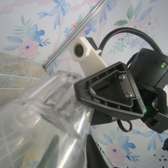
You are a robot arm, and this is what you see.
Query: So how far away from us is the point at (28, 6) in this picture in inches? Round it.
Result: 16 inches
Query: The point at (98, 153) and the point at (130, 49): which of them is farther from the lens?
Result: the point at (130, 49)
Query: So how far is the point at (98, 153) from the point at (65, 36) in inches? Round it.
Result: 31 inches
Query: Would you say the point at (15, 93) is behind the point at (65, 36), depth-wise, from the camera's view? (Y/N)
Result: N
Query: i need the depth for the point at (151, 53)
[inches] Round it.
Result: 7 inches
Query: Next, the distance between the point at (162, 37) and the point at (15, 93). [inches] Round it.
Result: 34 inches
